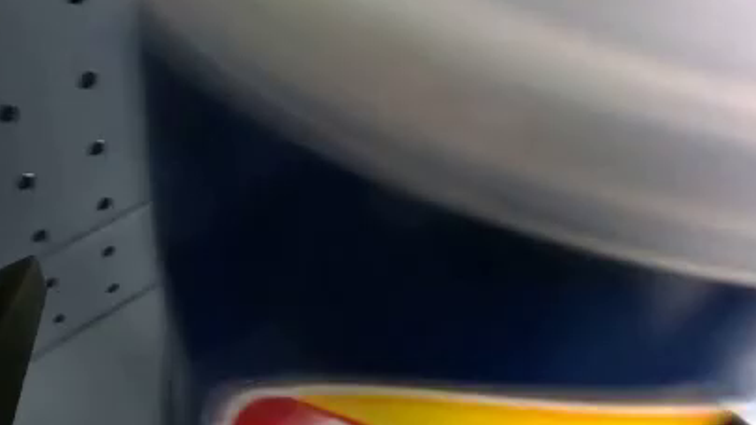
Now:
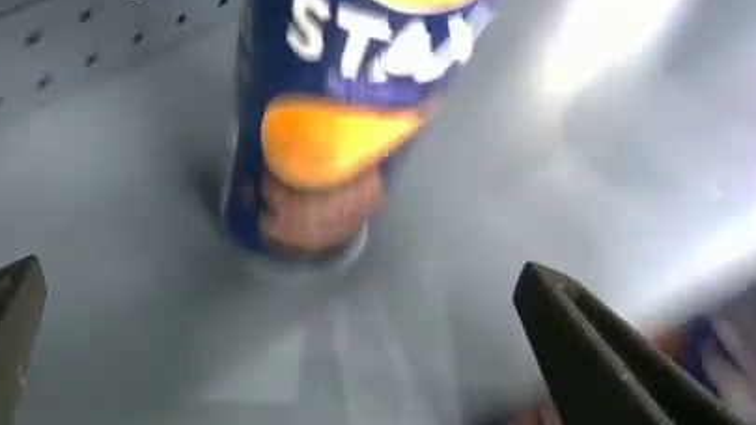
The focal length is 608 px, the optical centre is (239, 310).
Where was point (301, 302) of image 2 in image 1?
out of view
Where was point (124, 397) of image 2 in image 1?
out of view
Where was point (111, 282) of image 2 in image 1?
out of view
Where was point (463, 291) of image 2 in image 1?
out of view
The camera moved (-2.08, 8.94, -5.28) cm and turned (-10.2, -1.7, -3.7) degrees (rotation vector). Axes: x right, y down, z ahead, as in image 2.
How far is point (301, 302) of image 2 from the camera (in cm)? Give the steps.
Match in image 1: out of view, so can't triangulate
Depth by eye ≈ 24.9 cm
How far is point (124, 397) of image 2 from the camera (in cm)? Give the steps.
Match in image 1: out of view, so can't triangulate
Depth by eye ≈ 22.7 cm
